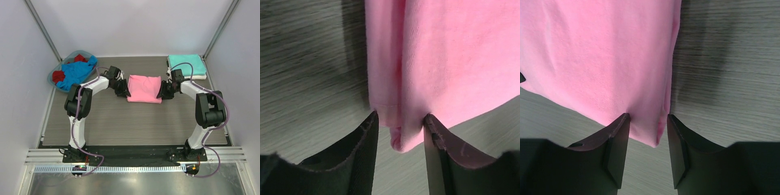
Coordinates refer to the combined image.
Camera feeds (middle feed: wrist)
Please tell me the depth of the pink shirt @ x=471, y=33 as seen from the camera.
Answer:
roughly 15.8 cm
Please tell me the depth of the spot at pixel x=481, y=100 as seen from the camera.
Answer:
roughly 20.4 cm
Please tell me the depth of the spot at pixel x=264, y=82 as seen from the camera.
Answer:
roughly 11.8 cm
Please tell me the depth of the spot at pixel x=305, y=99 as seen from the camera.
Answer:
roughly 13.6 cm
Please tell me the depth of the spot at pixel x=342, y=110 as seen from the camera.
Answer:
roughly 15.5 cm
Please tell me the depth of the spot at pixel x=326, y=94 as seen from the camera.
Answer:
roughly 14.2 cm
